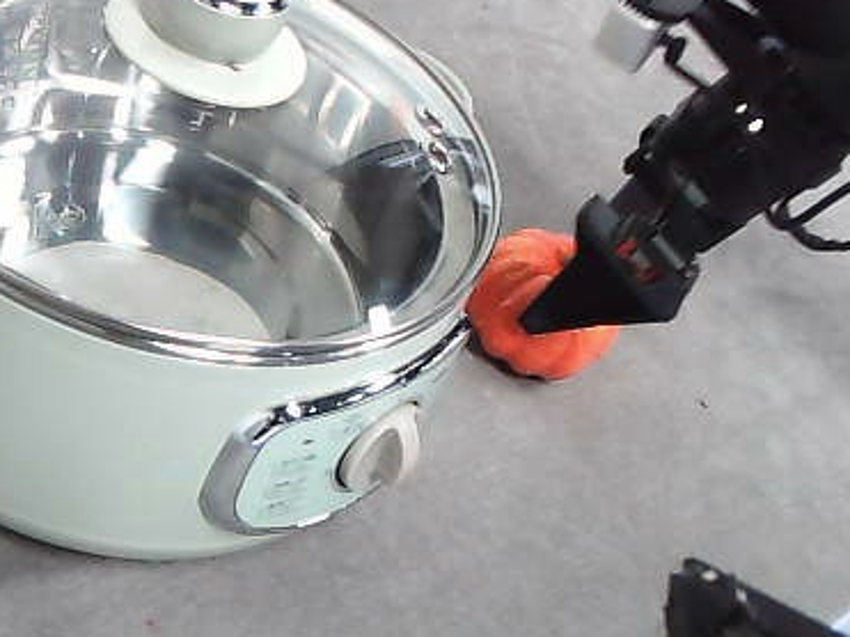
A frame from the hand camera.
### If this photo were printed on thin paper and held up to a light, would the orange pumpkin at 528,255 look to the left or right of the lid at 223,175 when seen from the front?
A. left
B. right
B.

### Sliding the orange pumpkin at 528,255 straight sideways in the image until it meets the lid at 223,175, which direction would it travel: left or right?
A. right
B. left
B.

